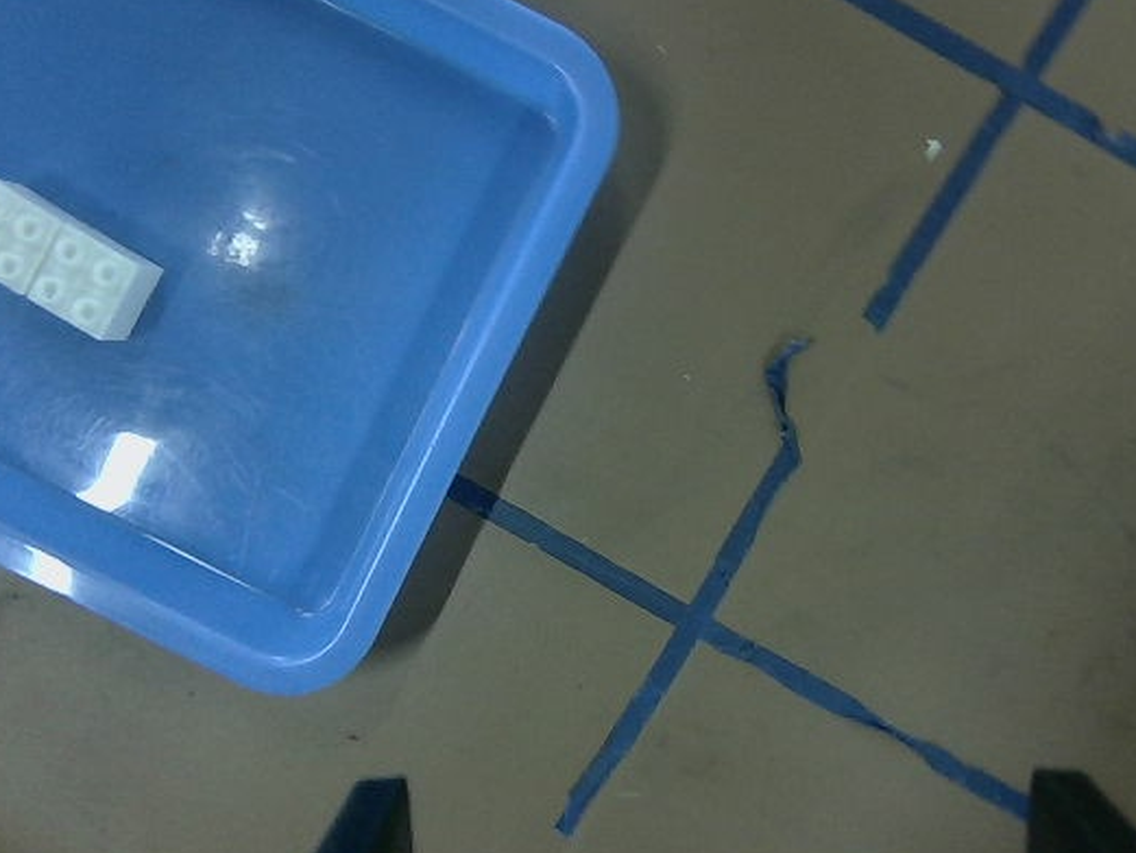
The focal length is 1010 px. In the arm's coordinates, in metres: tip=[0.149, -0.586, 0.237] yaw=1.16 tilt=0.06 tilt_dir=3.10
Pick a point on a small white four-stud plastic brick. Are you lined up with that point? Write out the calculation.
Small white four-stud plastic brick: pixel (16, 238)
Where the gripper would land: (687, 559)
Error right in the picture ≈ -0.246 m
Error up in the picture ≈ 0.126 m
Picture right, in the arm's axes = (cos(yaw), sin(yaw)) = (cos(1.16), sin(1.16)) = (0.399, 0.917)
Picture up, in the arm's axes = (-sin(yaw), cos(yaw)) = (-0.917, 0.399)
Move = error right · picture right + error up · picture up = -0.246 · (0.399, 0.917) + 0.126 · (-0.917, 0.399) = (-0.214, -0.175) m
New position = tip + move = (0.149, -0.586) + (-0.214, -0.175) = (-0.065, -0.761) m
Length of the move = √((-0.214)² + (-0.175)²) = 0.276 m
Lined up (within 0.02 m)? 0.276 ≥ 0.02, so no
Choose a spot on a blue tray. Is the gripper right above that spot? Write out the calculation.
Blue tray: pixel (352, 147)
Where the gripper would land: (687, 559)
Error right in the picture ≈ -0.125 m
Error up in the picture ≈ 0.161 m
Picture right, in the arm's axes = (cos(yaw), sin(yaw)) = (cos(1.16), sin(1.16)) = (0.399, 0.917)
Picture up, in the arm's axes = (-sin(yaw), cos(yaw)) = (-0.917, 0.399)
Move = error right · picture right + error up · picture up = -0.125 · (0.399, 0.917) + 0.161 · (-0.917, 0.399) = (-0.198, -0.050) m
New position = tip + move = (0.149, -0.586) + (-0.198, -0.050) = (-0.049, -0.636) m
Length of the move = √((-0.198)² + (-0.050)²) = 0.204 m
Lined up (within 0.02 m)? 0.204 ≥ 0.02, so no
